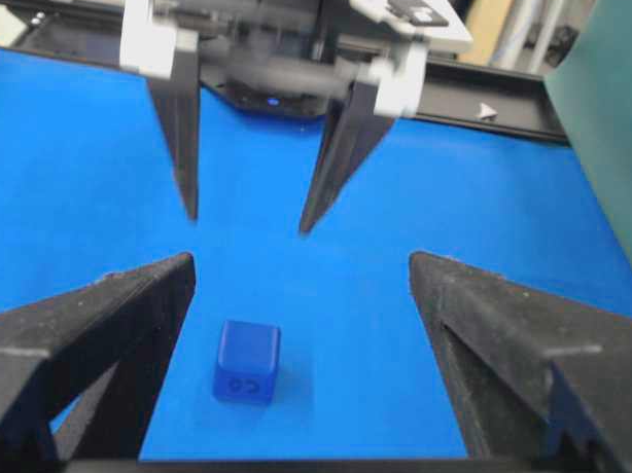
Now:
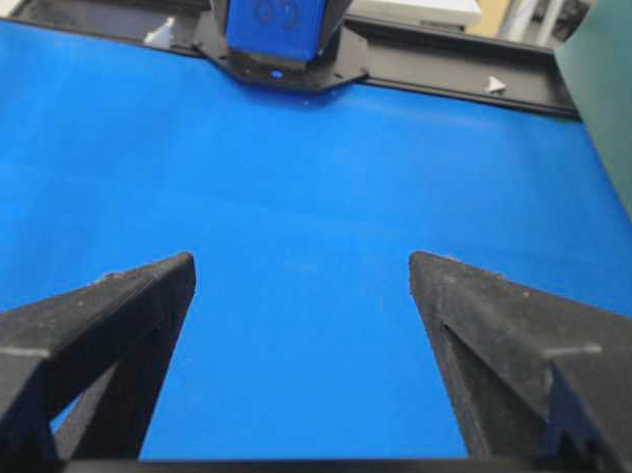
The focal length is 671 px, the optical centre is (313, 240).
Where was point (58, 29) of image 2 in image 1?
[59, 58]
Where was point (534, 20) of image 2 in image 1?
[526, 46]
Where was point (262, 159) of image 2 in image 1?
[259, 185]
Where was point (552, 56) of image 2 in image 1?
[542, 83]
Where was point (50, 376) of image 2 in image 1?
on the gripper
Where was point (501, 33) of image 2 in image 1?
[493, 60]
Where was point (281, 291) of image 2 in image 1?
[278, 314]
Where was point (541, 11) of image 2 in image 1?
[533, 38]
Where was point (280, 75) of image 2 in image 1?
[276, 103]
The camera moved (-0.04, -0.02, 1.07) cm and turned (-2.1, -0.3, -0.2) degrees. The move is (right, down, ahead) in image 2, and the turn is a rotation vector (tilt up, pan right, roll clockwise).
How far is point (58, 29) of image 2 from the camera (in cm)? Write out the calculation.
Same point in image 1: (59, 58)
Lens distortion: small
With the camera's turn undone = (59, 58) rotated by (2.1, 0.3, 0.2) degrees = (61, 31)
Shift in x = 61 − 58 = 3 px, too small to triangulate
Estimated depth ≈ 72.9 cm
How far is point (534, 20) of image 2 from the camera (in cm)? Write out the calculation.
Same point in image 1: (526, 46)
Lens distortion: small
With the camera's turn undone = (526, 46) rotated by (2.1, 0.3, 0.2) degrees = (533, 19)
Shift in x = 533 − 534 = -1 px, too small to triangulate
Estimated depth ≈ 241.8 cm
